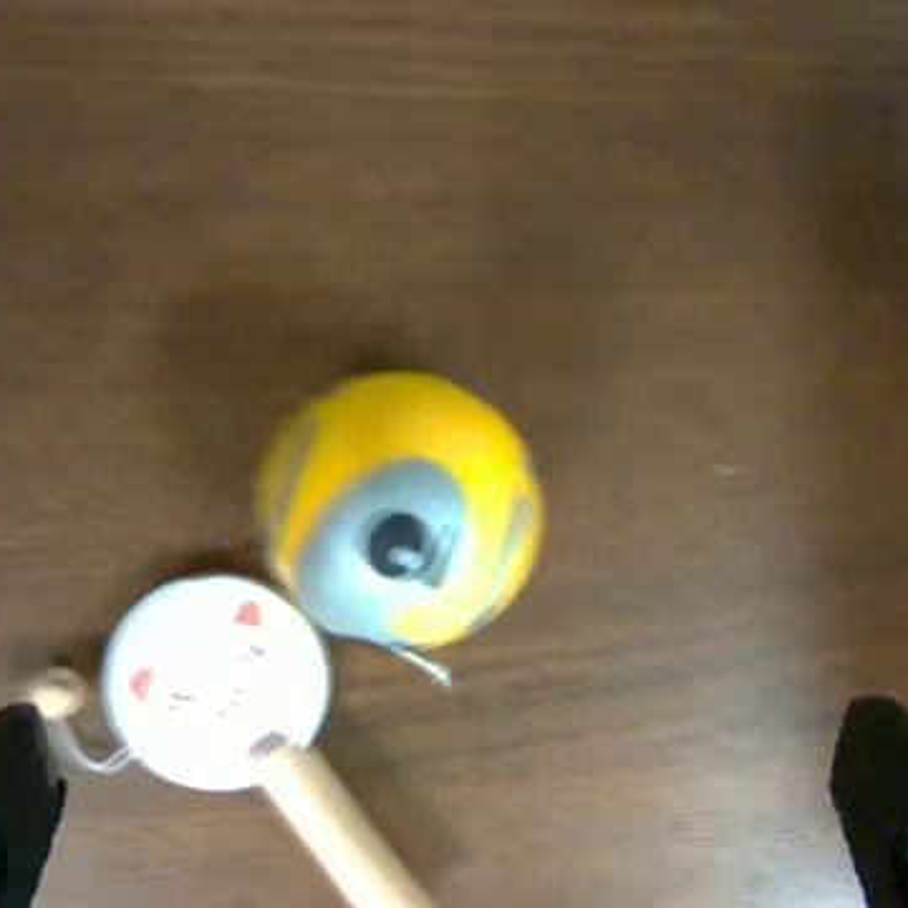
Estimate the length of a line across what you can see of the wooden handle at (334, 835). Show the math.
Physical size ≈ 1.4 cm
Endpoints: (312, 853), (362, 815)
Apparent size = √((362 - 312)² + (853 - 815)²) = 63 px
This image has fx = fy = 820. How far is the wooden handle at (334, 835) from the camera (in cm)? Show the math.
Depth = focal length · physical size / apparent size = 820 · 1.4 / 63 = 18.2 cm
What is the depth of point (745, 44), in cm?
21.7
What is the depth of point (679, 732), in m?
0.214
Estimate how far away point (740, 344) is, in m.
0.216
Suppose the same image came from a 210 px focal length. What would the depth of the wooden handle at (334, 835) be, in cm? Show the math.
Depth = focal length · physical size / apparent size = 210 · 1.4 / 63 = 4.7 cm
